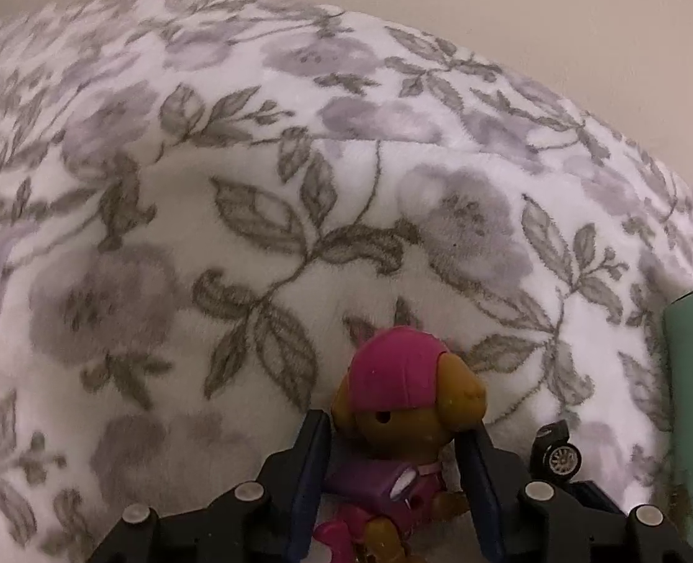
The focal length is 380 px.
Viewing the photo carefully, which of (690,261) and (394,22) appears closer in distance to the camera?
(690,261)

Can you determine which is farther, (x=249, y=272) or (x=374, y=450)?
(x=249, y=272)

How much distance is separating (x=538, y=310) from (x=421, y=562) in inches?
4.76

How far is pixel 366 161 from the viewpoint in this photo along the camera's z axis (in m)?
0.178

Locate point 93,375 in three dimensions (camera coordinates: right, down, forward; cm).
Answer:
(-9.7, 3.2, 11.8)

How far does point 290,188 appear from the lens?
0.166 meters

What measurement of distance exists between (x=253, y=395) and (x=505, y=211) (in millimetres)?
147

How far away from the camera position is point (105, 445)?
10.8 cm

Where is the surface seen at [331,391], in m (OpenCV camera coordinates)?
(-0.005, 0.038, 0.130)

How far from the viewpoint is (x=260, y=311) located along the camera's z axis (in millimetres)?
139

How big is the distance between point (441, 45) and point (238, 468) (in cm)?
30.6

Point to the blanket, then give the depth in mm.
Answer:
(143, 245), 145 mm

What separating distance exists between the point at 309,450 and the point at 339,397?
0.022m

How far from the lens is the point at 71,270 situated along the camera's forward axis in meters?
0.134

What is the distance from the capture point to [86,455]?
10.4 cm

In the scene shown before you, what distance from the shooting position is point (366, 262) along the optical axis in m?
0.155

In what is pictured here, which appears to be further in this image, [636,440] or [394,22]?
[394,22]

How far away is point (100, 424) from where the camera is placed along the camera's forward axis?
111mm
